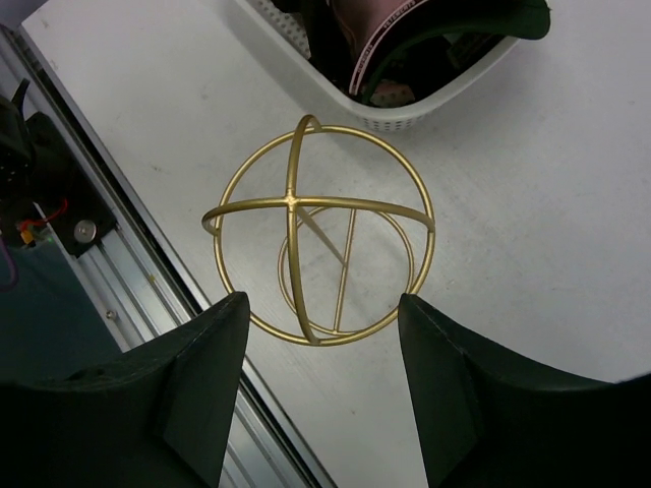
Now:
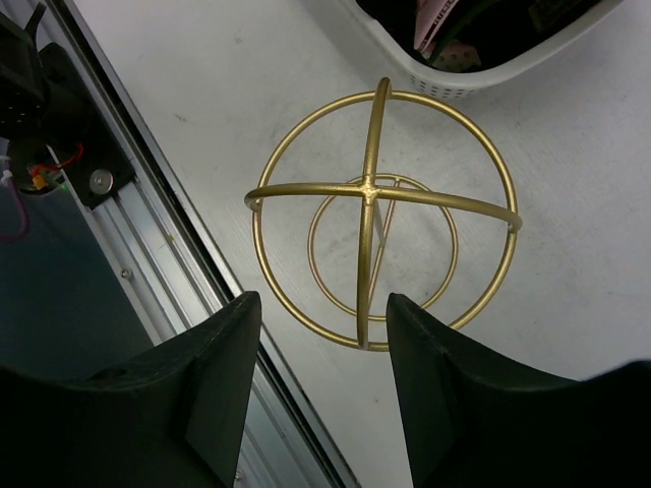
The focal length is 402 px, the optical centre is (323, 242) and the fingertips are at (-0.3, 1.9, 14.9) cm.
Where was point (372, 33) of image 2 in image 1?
[316, 81]
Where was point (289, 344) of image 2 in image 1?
[269, 368]
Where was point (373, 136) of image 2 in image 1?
[293, 158]
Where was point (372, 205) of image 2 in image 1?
[295, 213]
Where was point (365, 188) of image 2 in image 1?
[288, 199]
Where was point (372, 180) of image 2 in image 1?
[293, 192]
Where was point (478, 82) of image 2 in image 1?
[410, 114]
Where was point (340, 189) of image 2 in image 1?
[272, 202]
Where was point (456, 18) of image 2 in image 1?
[376, 63]
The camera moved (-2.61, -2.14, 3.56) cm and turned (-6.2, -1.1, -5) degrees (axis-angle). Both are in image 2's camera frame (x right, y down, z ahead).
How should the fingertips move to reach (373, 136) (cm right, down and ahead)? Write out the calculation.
In image 1: (293, 158)
Lens distortion: small
Corrected for the turn = (293, 158) rotated by (6.2, 1.1, 5) degrees = (310, 109)
Parallax in x = 310 - 373 = -63 px
Pixels from centre = 310 - 323 = -13 px
Depth = (focal length * move right - pixels from centre * move ahead) / parallax = (402 * (-2.61) - (-13) * 3.56) / (-63) = (-1049.22 - (-46.28)) / (-63) = -1002.94 / (-63) = 15.9 cm
Right of the camera = (x - centre x) * depth / focal length = (373 - 323) * 15.9 / 402 = 2.0 cm
Down from the camera = (y - centre y) * depth / focal length = (136 - 242) * 15.9 / 402 = -4.2 cm
Offset = (right, down, depth) - fingertips = (2.0, -4.2, 15.9) - (-0.3, 1.9, 14.9) = (2.3, -6.1, 1.0) cm
Between the fingers? no
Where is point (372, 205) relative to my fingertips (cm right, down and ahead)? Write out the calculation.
In image 1: (295, 213)
Lens distortion: small
Corrected for the turn = (295, 213) rotated by (6.2, 1.1, 5) degrees = (307, 167)
Parallax in x = 307 - 372 = -65 px
Pixels from centre = 307 - 323 = -16 px
Depth = (focal length * move right - pixels from centre * move ahead) / parallax = (402 * (-2.61) - (-16) * 3.56) / (-65) = (-1049.22 - (-56.96)) / (-65) = -992.26 / (-65) = 15.3 cm
Right of the camera = (x - centre x) * depth / focal length = (372 - 323) * 15.3 / 402 = 1.9 cm
Down from the camera = (y - centre y) * depth / focal length = (205 - 242) * 15.3 / 402 = -1.4 cm
Offset = (right, down, depth) - fingertips = (1.9, -1.4, 15.3) - (-0.3, 1.9, 14.9) = (2.2, -3.3, 0.4) cm
Between the fingers? no
